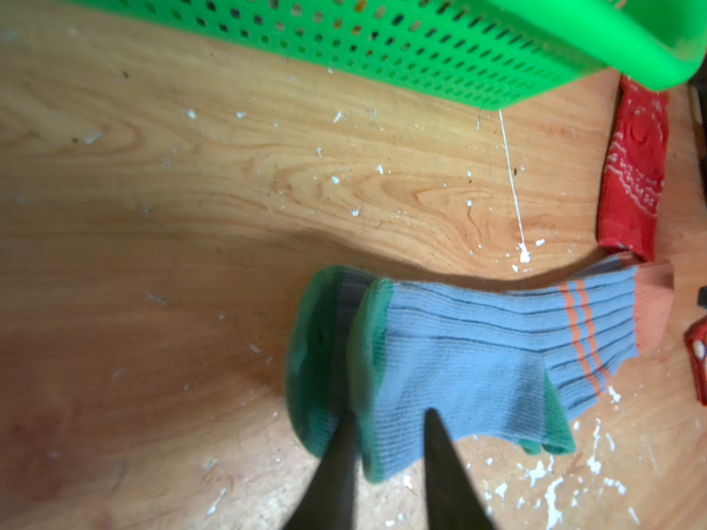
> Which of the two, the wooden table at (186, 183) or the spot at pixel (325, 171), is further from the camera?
the spot at pixel (325, 171)
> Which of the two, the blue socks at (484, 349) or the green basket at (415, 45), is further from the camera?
the blue socks
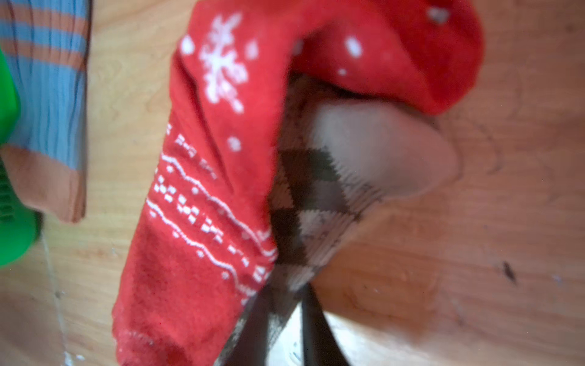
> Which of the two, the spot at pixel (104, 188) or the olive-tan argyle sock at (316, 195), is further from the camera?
the spot at pixel (104, 188)
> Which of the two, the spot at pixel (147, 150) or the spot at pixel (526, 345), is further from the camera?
the spot at pixel (147, 150)
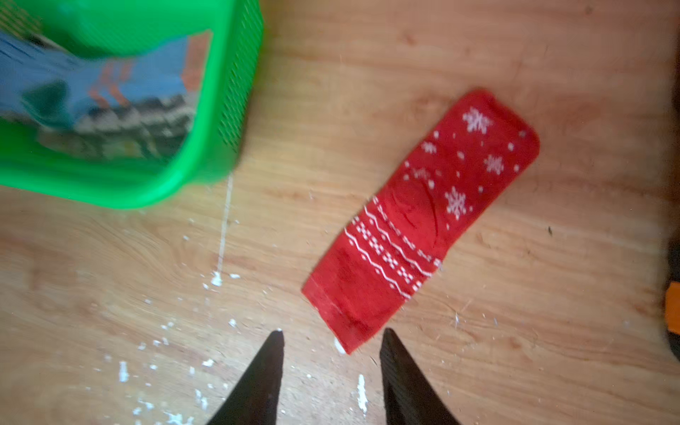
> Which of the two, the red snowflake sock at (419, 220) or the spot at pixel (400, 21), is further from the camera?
the spot at pixel (400, 21)
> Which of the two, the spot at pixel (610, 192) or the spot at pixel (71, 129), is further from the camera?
the spot at pixel (71, 129)
